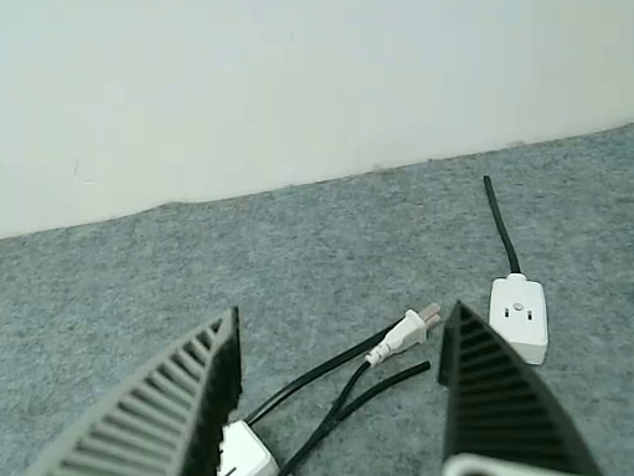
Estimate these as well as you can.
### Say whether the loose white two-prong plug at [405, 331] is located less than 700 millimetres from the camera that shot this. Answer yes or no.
Yes.

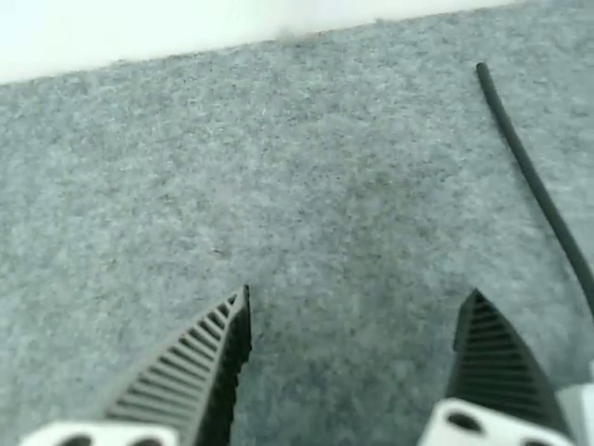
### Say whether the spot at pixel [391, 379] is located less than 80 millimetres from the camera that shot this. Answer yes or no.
No.

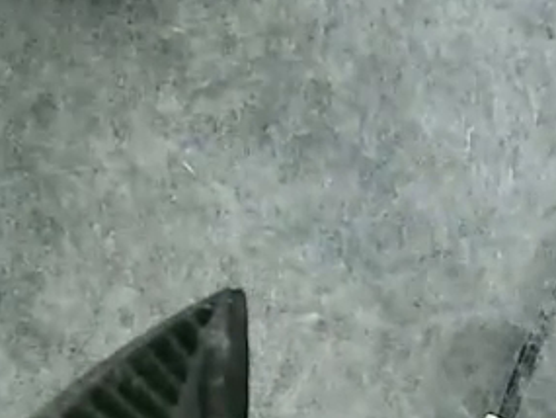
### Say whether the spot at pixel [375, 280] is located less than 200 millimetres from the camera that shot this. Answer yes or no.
No.

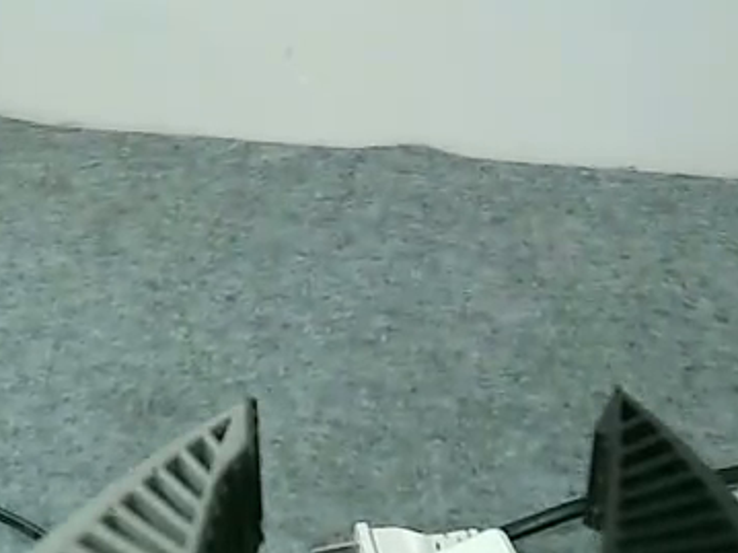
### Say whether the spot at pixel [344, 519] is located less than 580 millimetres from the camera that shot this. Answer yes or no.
Yes.

